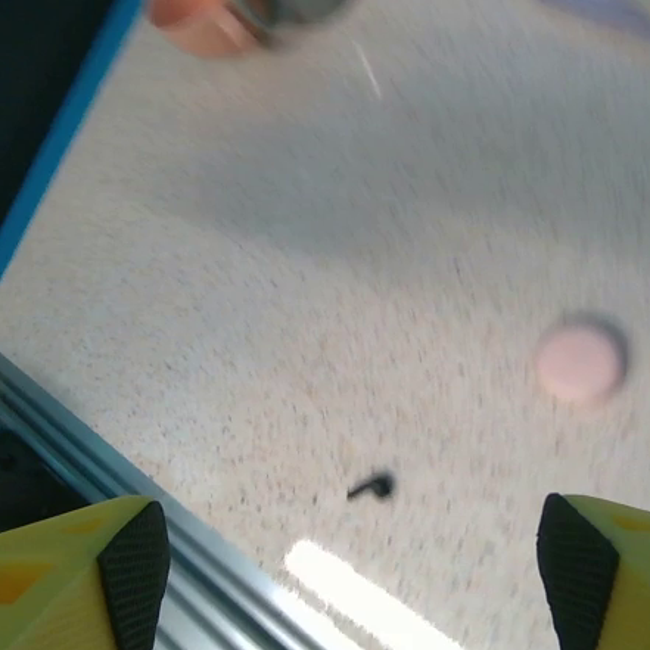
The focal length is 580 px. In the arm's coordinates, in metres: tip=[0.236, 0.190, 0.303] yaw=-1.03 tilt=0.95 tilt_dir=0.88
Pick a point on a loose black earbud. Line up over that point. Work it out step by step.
Loose black earbud: pixel (373, 488)
Where the gripper would land: (561, 549)
Offset right in the picture ≈ -0.114 m
Offset up in the picture ≈ 0.040 m
Picture right, in the arm's axes = (cos(yaw), sin(yaw)) = (cos(-1.03), sin(-1.03)) = (0.515, -0.857)
Picture up, in the arm's axes = (-sin(yaw), cos(yaw)) = (0.857, 0.515)
Move = offset right * picture right + offset up * picture up = -0.114 * (0.515, -0.857) + 0.040 * (0.857, 0.515) = (-0.024, 0.118) m
New position = tip + move = (0.236, 0.190) + (-0.024, 0.118) = (0.212, 0.308) m
Distance to move = sqrt((-0.024)^2 + 0.118^2) = 0.120 m
Lined up already (within 0.02 m)? 0.120 >= 0.02, so no
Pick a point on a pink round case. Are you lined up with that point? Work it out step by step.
Pink round case: pixel (582, 358)
Where the gripper would land: (561, 549)
Offset right in the picture ≈ 0.030 m
Offset up in the picture ≈ 0.100 m
Picture right, in the arm's axes = (cos(yaw), sin(yaw)) = (cos(-1.03), sin(-1.03)) = (0.515, -0.857)
Picture up, in the arm's axes = (-sin(yaw), cos(yaw)) = (0.857, 0.515)
Move = offset right * picture right + offset up * picture up = 0.030 * (0.515, -0.857) + 0.100 * (0.857, 0.515) = (0.101, 0.026) m
New position = tip + move = (0.236, 0.190) + (0.101, 0.026) = (0.337, 0.216) m
Distance to move = sqrt(0.101^2 + 0.026^2) = 0.104 m
Lined up (within 0.02 m)? 0.104 >= 0.02, so no
